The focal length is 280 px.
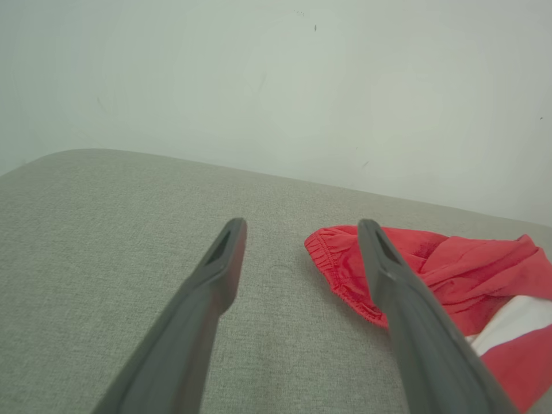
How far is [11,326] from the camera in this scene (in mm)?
188

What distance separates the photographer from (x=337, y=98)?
59.1 cm

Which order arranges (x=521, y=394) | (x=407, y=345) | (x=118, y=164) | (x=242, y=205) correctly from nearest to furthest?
1. (x=407, y=345)
2. (x=521, y=394)
3. (x=242, y=205)
4. (x=118, y=164)

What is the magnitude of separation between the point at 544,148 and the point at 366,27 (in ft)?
1.77

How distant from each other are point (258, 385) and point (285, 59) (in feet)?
1.84

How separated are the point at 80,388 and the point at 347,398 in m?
0.17

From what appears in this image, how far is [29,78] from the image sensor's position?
57.6cm

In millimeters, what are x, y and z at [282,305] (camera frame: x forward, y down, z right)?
(233, 83, 6)

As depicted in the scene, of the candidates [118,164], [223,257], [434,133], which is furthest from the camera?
[434,133]

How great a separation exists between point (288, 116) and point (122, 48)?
1.144ft

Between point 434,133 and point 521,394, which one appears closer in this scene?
point 521,394

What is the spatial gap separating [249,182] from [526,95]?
65.6 cm

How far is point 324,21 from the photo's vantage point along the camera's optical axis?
52.9cm

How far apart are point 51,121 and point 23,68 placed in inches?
4.19

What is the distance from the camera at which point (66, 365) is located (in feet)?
0.57

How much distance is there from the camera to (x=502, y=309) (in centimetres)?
21.9

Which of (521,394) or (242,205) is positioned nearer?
(521,394)

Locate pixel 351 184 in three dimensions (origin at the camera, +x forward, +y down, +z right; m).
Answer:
(0.681, -0.056, 0.187)

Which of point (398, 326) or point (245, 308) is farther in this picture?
point (245, 308)

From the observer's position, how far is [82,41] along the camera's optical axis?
548 mm

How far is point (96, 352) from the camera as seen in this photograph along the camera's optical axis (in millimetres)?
183

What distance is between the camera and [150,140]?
63.4cm

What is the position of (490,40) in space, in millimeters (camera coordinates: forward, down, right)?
(534, -341, 437)
